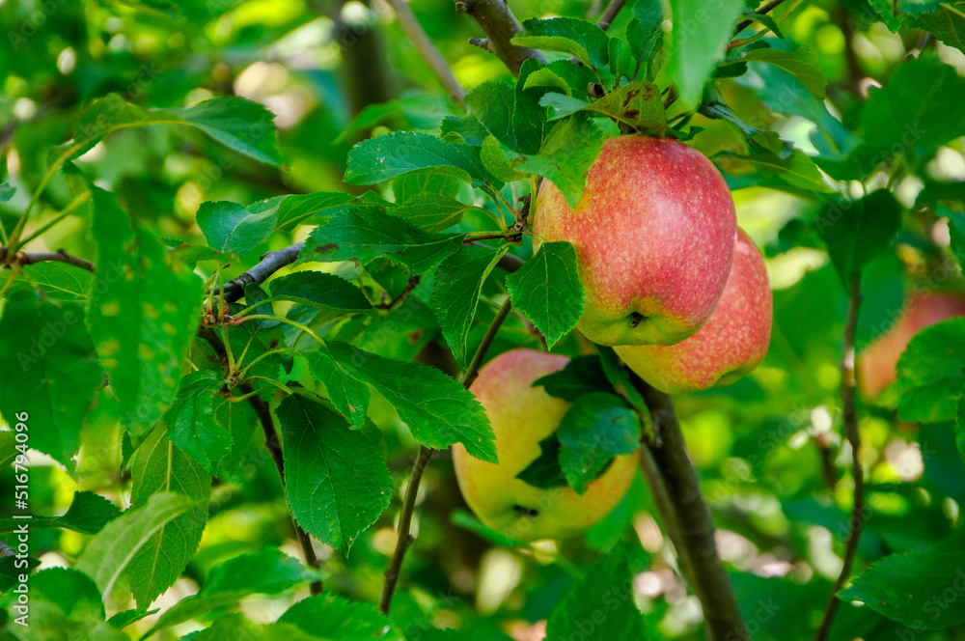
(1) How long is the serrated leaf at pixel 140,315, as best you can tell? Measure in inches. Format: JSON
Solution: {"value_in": 3.0}
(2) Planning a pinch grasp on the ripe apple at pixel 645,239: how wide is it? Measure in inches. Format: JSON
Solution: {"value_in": 2.9}
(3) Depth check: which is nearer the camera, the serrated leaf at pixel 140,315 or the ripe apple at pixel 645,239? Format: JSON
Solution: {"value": "serrated leaf"}
